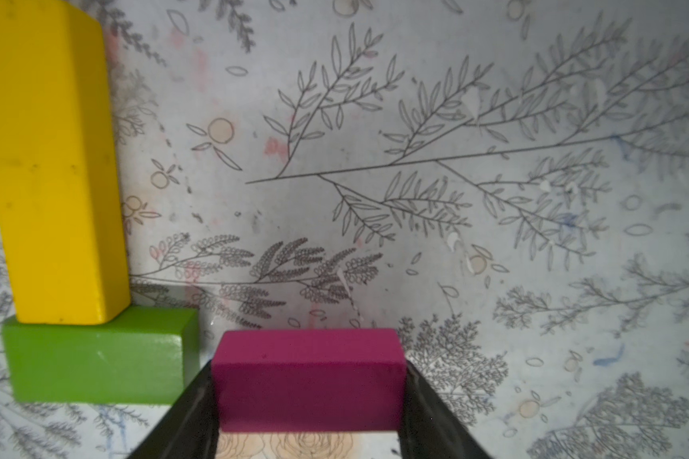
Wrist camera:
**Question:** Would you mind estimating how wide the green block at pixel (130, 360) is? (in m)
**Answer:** Around 0.028 meters, I'd say.

